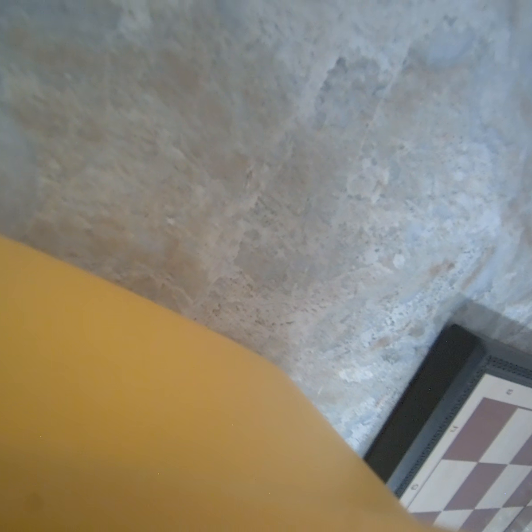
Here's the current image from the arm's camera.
### Does aligning the hand with the board seen at (511, 429) involve moving right? Answer yes or no.
yes

### How far should the end effector advance along its axis to be level with the board seen at (511, 429), in centimeters?
Approximately 3.6 centimetres.

